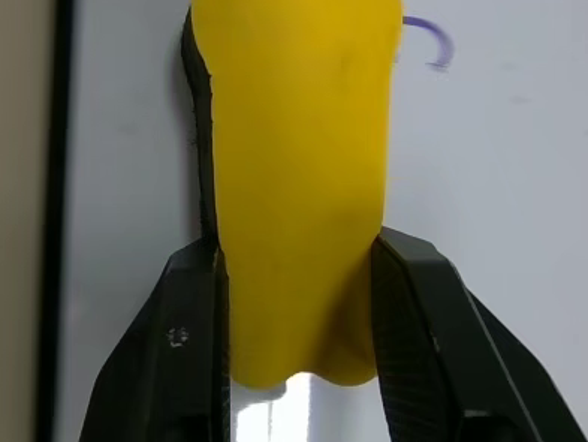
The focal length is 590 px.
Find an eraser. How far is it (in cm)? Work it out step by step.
Location: (294, 156)
Edges: (214, 173), (386, 173)
Apparent size = 386 − 214 = 172 px
Real size ≈ 2.7 cm
Distance from the camera = focal length × real size / apparent size = 590 × 2.7 / 172 = 9.3 cm
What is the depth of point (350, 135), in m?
0.090
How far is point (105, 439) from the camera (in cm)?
6.1
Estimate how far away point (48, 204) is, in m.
0.105
